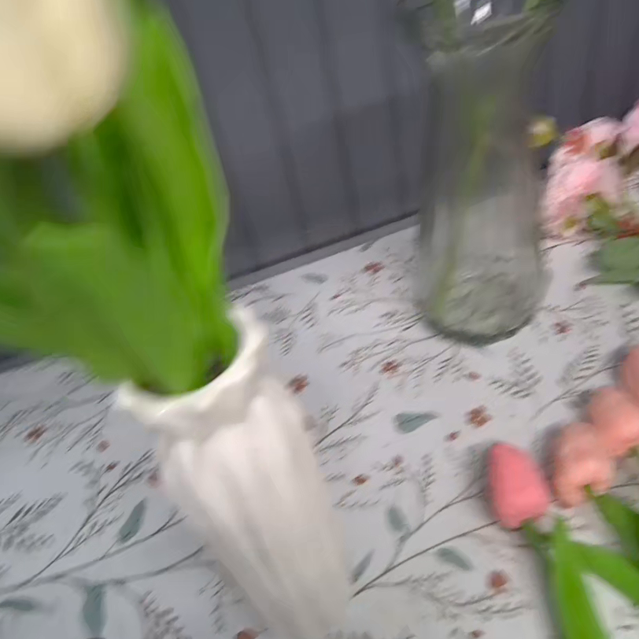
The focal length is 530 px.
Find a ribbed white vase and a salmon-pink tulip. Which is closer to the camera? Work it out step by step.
Ribbed white vase: at (241, 475), depth ≈ 18.8 cm
Salmon-pink tulip: at (519, 489), depth ≈ 30.0 cm
Depths: 18.8 < 30.0
Answer: ribbed white vase
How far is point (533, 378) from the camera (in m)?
0.388
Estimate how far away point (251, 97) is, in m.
0.451
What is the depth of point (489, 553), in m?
0.307
